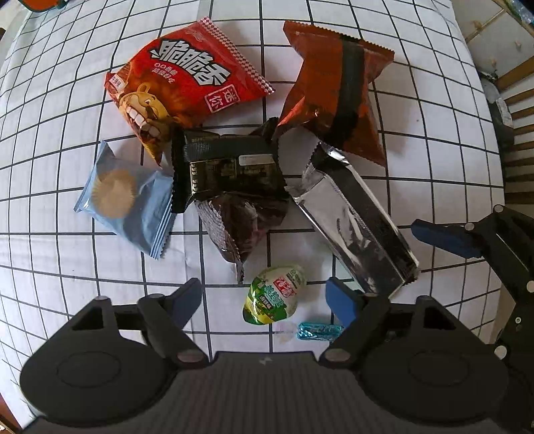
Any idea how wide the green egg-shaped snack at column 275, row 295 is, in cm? roughly 3.4 cm
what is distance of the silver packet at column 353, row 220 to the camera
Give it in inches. roughly 6.1 in
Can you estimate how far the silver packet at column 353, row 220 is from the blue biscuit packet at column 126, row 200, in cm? roughly 15.5 cm
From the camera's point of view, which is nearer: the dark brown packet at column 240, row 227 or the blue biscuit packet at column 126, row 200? the dark brown packet
